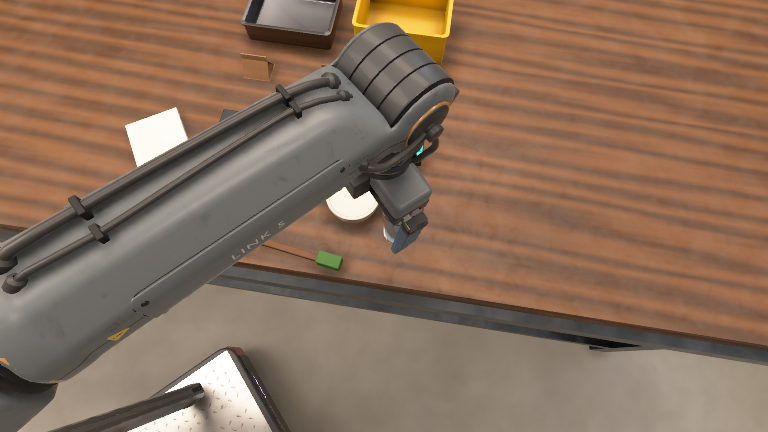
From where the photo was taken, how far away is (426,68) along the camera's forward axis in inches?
10.79

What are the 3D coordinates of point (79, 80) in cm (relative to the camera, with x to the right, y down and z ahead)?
(-68.7, -30.6, 87.5)

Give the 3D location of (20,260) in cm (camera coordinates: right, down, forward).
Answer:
(-17.7, 2.2, 18.9)

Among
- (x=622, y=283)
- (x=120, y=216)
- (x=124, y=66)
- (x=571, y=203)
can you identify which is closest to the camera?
(x=120, y=216)

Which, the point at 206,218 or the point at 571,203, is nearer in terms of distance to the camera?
the point at 206,218

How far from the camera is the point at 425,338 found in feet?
5.02

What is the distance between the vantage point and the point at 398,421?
1426 millimetres

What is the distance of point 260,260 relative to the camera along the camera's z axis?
28.91 inches

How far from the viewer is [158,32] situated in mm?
927

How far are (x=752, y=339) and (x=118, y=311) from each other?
0.95 meters

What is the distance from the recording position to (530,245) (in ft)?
2.47

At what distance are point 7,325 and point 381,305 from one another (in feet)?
4.19

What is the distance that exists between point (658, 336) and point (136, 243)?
2.915ft

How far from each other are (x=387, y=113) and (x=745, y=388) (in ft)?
6.47

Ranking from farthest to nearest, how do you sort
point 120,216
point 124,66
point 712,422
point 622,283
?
point 712,422
point 124,66
point 622,283
point 120,216

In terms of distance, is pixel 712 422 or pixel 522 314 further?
pixel 712 422

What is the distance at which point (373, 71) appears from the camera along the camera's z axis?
0.27 metres

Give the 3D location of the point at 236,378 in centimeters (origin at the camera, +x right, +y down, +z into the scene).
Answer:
(-49.2, 54.2, 129.4)

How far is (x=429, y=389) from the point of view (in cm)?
146.5

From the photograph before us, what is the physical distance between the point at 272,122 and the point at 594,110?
0.85 metres

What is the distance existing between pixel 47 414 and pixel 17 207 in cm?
111.1

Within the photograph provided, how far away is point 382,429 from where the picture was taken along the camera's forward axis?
1.42 m

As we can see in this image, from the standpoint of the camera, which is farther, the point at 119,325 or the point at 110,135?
the point at 110,135
